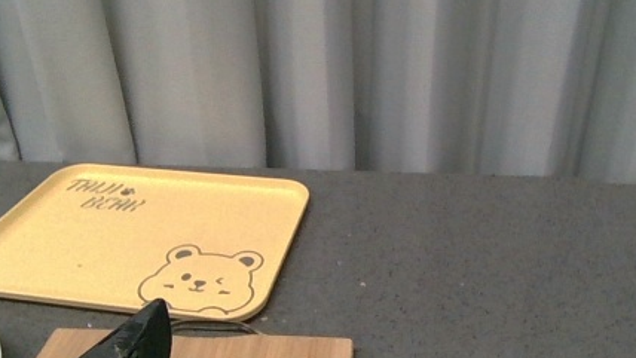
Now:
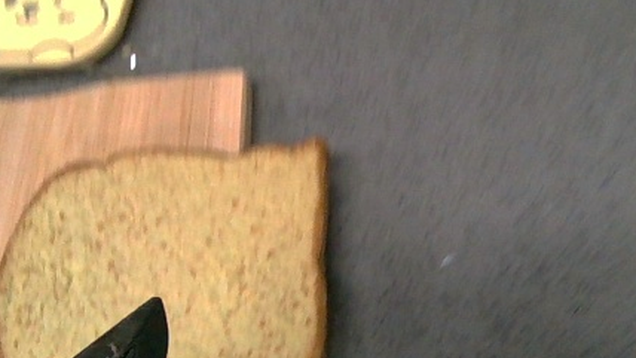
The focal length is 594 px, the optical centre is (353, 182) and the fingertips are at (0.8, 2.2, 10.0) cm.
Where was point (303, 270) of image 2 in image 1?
out of view
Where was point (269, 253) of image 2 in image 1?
out of view
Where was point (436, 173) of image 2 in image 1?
out of view
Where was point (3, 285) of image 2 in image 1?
out of view
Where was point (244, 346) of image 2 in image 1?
out of view
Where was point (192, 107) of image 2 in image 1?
[315, 355]
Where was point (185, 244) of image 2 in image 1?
out of view
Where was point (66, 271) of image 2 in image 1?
out of view
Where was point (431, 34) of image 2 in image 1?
[476, 335]
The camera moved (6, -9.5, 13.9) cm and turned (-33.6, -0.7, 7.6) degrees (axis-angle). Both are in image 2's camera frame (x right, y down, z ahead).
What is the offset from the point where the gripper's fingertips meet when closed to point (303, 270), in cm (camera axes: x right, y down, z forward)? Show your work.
Same point in image 1: out of view, so can't triangulate
Depth by eye ≈ 24.5 cm
Right of the camera = (x − centre x) × depth / focal length = (303 − 353) × 24.5 / 594 = -2.1 cm
Down from the camera = (y − centre y) × depth / focal length = (270 − 182) × 24.5 / 594 = 3.6 cm
From the fingertips = (right, down, depth) − fingertips = (-2.1, 3.6, 24.5) − (0.8, 2.2, 10.0) = (-2.9, 1.4, 14.5) cm
Between the fingers? no
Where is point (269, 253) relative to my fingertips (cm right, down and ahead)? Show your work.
Same point in image 1: out of view, so can't triangulate
Depth by eye ≈ 25.0 cm
Right of the camera = (x − centre x) × depth / focal length = (269 − 353) × 25.0 / 594 = -3.5 cm
Down from the camera = (y − centre y) × depth / focal length = (253 − 182) × 25.0 / 594 = 3.0 cm
From the fingertips = (right, down, depth) − fingertips = (-3.5, 3.0, 25.0) − (0.8, 2.2, 10.0) = (-4.3, 0.8, 15.0) cm
Between the fingers? no
